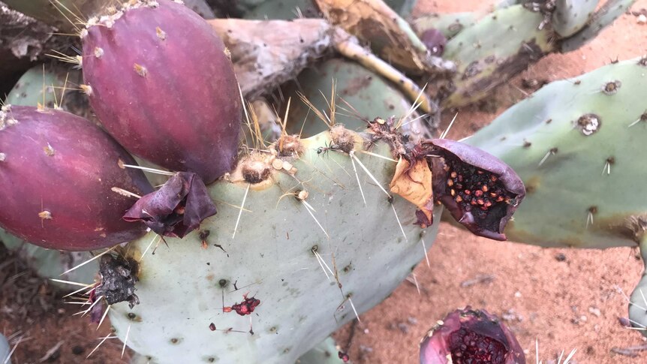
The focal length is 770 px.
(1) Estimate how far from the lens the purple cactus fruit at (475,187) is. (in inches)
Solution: 11.4 in
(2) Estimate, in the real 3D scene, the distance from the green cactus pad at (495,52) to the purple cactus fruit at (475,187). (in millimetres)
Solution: 251 mm
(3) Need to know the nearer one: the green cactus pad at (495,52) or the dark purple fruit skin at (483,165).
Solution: the dark purple fruit skin
